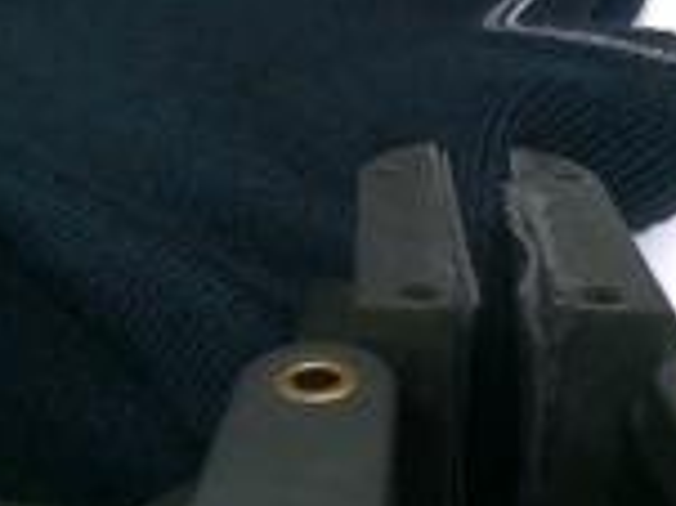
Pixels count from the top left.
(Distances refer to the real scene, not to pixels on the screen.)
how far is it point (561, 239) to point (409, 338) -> Approximately 0.8 inches.
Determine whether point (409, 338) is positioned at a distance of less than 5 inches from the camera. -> Yep
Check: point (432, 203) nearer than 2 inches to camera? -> Nope
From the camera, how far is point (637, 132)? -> The depth is 5.8 inches.
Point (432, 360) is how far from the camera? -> Looks like 3.2 inches.
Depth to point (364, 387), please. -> Around 2.8 inches.
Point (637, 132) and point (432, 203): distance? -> Straight line: 2.4 inches.
